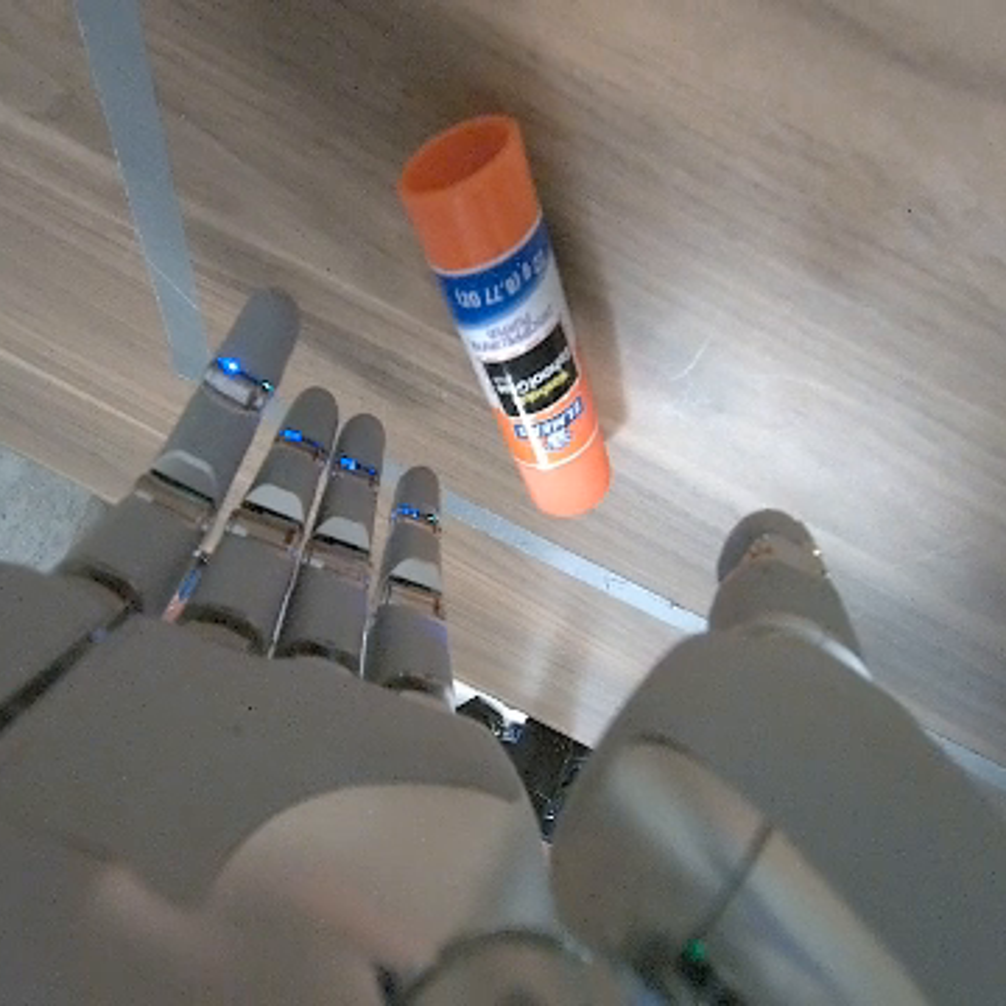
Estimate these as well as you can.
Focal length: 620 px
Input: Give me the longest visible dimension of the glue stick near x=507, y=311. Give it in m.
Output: ~0.102 m
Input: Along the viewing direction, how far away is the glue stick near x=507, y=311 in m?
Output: ~0.137 m
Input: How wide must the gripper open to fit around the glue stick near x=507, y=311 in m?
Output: ~0.025 m
